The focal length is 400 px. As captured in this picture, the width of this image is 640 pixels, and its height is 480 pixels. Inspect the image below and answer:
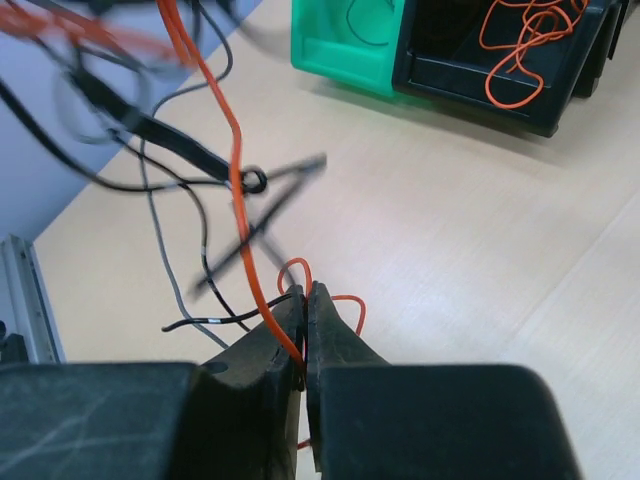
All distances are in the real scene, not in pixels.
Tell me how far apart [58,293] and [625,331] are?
0.50m

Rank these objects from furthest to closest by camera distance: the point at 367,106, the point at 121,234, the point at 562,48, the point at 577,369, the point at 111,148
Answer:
1. the point at 111,148
2. the point at 121,234
3. the point at 367,106
4. the point at 562,48
5. the point at 577,369

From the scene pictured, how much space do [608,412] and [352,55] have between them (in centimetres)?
28.8

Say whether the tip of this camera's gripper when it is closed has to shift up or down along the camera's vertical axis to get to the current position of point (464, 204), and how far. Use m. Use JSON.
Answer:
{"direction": "up", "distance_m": 0.045}

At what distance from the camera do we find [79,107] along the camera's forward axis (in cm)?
50.9

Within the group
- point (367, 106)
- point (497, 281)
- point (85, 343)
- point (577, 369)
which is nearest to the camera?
point (577, 369)

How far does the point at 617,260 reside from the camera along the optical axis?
8.21 inches

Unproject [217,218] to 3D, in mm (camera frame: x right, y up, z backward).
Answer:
(-98, 23, -369)

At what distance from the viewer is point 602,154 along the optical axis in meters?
0.24

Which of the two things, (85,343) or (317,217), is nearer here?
(317,217)

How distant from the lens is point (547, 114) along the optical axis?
224 millimetres

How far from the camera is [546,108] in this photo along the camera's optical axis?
0.22m

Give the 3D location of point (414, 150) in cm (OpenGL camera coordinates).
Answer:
(7.1, 7.1, -30.3)

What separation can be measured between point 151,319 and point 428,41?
318 millimetres

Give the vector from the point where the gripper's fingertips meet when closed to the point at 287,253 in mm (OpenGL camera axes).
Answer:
(-22, 11, -162)

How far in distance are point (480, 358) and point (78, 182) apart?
1.873 ft

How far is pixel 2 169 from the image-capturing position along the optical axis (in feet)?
1.63

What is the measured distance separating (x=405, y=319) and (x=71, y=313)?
1.148 feet

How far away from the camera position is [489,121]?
28.4 centimetres

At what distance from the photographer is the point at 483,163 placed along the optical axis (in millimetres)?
271

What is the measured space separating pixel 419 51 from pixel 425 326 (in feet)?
0.62

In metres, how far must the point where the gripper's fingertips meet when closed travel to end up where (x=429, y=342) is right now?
0.12

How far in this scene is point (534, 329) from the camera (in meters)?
0.21

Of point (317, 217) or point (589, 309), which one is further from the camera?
point (317, 217)

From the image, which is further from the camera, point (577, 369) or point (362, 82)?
point (362, 82)

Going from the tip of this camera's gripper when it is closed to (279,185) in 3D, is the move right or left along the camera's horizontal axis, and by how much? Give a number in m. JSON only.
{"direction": "left", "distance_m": 0.032}

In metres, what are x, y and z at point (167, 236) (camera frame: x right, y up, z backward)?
(-0.153, 0.006, -0.390)
